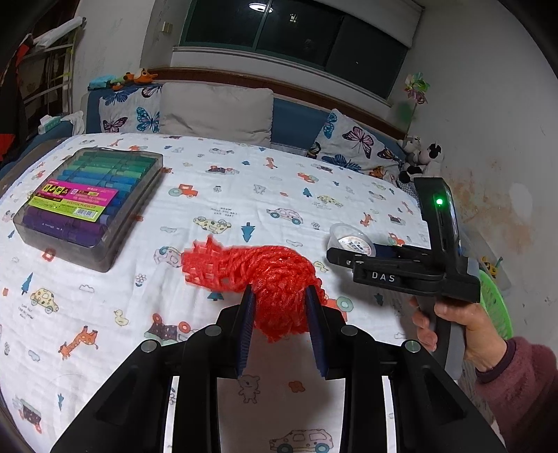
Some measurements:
Question: How far apart are point (298, 420) and point (102, 300) in real space, point to point in cm? Number only.
Answer: 21.0

Question: How far apart are point (391, 113) and point (424, 336) in real space, point to point in cm? Number only.
Answer: 215.6

Question: How far apart are point (297, 66) and point (154, 345) in real space, point to point in cm? Number only.
Answer: 198.6

Question: Who's farther from the camera here, point (424, 336) or point (297, 66)?
Answer: point (297, 66)

